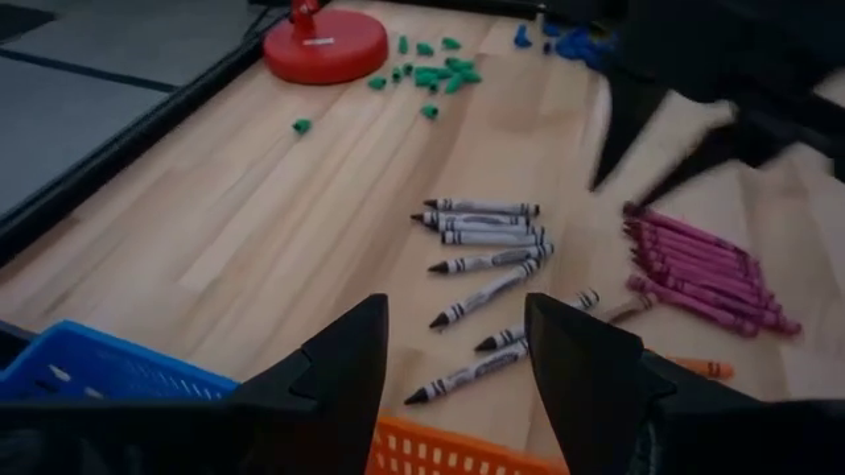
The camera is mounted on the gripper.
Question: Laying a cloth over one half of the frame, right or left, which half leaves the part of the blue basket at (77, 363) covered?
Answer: Left

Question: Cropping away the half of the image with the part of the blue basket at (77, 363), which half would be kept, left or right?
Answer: Right

